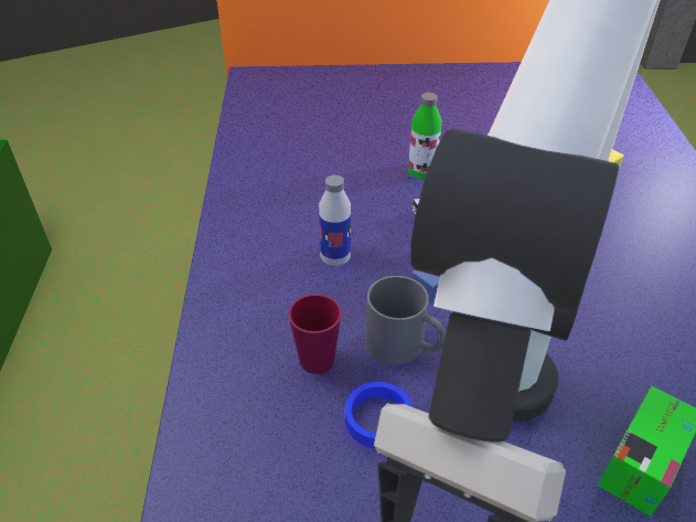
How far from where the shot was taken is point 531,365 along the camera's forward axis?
88.2 cm

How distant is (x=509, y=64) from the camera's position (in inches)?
66.94

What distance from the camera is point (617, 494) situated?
2.746 feet

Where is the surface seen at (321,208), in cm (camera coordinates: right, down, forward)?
(-4.3, -8.6, 108.4)

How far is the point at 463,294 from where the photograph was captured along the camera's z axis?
43.3 cm

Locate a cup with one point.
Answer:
(316,343)

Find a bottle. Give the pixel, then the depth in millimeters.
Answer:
(424,136), 1274 millimeters

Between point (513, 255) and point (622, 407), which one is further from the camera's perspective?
point (622, 407)

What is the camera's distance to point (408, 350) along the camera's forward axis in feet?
3.203

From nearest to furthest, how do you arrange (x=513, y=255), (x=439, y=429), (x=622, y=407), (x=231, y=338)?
(x=513, y=255), (x=439, y=429), (x=622, y=407), (x=231, y=338)

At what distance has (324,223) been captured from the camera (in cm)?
109.6

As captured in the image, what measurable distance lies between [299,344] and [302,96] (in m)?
0.819

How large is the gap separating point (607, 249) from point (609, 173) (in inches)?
32.48

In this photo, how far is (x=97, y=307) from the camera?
192.4cm

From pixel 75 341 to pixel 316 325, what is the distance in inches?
43.58

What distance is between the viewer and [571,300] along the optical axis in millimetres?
424

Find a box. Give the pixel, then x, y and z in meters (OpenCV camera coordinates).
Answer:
(652, 450), at (0.369, 0.230, 0.806)

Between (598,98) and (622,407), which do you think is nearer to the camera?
(598,98)

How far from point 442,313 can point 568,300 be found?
2.122ft

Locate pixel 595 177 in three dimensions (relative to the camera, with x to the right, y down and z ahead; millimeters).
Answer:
(152, -51, 413)
